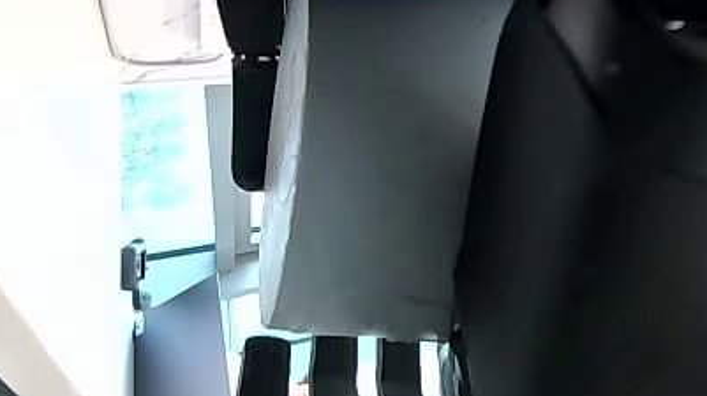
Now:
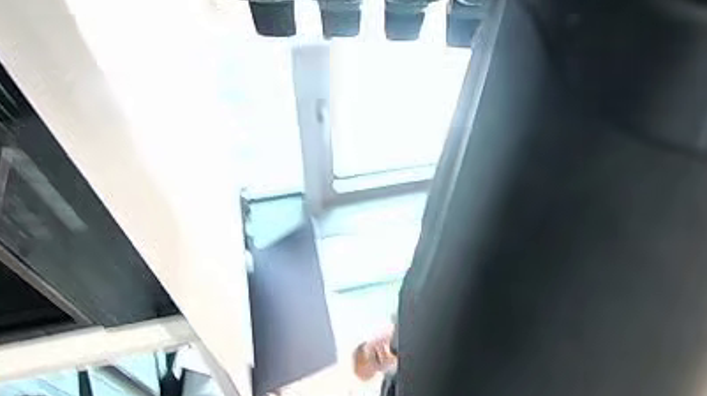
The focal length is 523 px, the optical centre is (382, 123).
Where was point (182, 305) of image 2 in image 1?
[21, 388]
